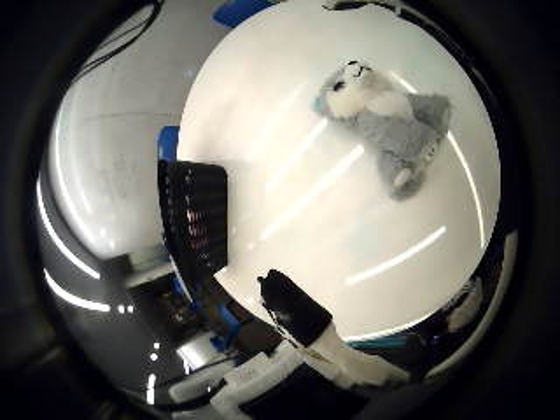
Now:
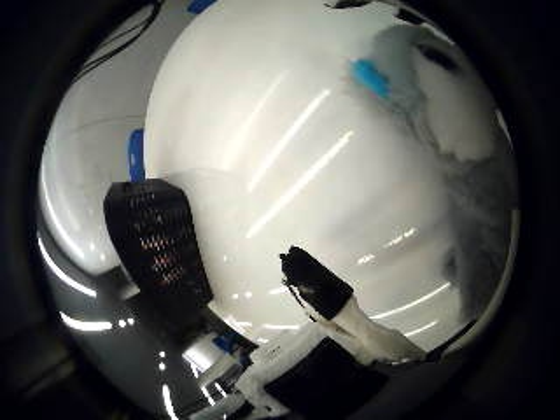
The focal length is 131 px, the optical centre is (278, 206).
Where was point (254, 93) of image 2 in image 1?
[275, 122]
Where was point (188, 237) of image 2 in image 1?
[221, 214]
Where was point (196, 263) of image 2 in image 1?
[220, 238]
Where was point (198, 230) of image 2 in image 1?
[229, 211]
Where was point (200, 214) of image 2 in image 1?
[233, 195]
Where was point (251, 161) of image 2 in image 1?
[273, 157]
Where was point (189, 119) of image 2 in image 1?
[231, 132]
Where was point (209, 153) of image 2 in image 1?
[246, 154]
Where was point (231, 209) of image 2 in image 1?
[258, 186]
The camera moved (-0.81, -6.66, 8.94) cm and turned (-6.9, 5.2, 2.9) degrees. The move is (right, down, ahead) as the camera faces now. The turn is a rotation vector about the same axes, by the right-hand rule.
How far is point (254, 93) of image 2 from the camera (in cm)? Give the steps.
Match in image 1: (275, 122)
Lens distortion: too large to triangulate
Depth by eye ≈ 9.1 cm
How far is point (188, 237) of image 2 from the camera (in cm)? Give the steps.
Match in image 1: (221, 214)
Lens distortion: too large to triangulate
Depth by eye ≈ 20.6 cm
